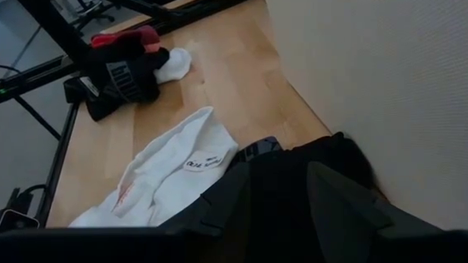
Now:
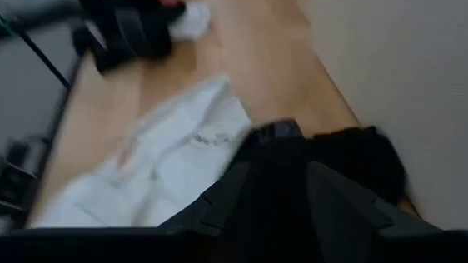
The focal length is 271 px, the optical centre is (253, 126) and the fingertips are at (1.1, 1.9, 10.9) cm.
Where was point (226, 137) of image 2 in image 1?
[216, 160]
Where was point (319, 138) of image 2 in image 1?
[297, 148]
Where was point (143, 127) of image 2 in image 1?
[139, 161]
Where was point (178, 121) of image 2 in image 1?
[171, 151]
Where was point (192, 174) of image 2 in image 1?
[188, 195]
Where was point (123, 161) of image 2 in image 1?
[123, 193]
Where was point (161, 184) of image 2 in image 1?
[160, 209]
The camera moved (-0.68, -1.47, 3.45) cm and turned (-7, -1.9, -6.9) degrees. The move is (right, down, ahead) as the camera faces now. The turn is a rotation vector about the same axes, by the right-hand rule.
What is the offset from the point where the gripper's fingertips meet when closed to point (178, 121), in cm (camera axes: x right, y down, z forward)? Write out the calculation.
In image 1: (171, 151)
Lens distortion: small, but the point shifts too little to triangulate reliably
Depth ~ 25.9 cm
Right of the camera = (x - centre x) * depth / focal length = (178 - 253) * 25.9 / 271 = -7.2 cm
Down from the camera = (y - centre y) * depth / focal length = (121 - 126) * 25.9 / 271 = -0.5 cm
Offset = (right, down, depth) - fingertips = (-7.2, -0.5, 25.9) - (1.1, 1.9, 10.9) = (-8.3, -2.4, 15.0) cm
Between the fingers? no
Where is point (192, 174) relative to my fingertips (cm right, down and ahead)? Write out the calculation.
In image 1: (188, 195)
Lens distortion: small
With the camera's turn undone = (188, 195) rotated by (7, 1.9, 6.9) degrees = (193, 153)
Shift in y = 153 - 174 = -21 px
Pixels from centre = 153 - 126 = 27 px
Depth = (focal length * move down - pixels from centre * move ahead) / shift = (271 * (-1.47) - 27 * 3.45) / (-21) = (-398.37 - 93.15) / (-21) = -491.52 / (-21) = 23.4 cm
Right of the camera = (x - centre x) * depth / focal length = (192 - 253) * 23.4 / 271 = -5.3 cm
Down from the camera = (y - centre y) * depth / focal length = (174 - 126) * 23.4 / 271 = 4.1 cm
Offset = (right, down, depth) - fingertips = (-5.3, 4.1, 23.4) - (1.1, 1.9, 10.9) = (-6.4, 2.2, 12.5) cm
Between the fingers? no
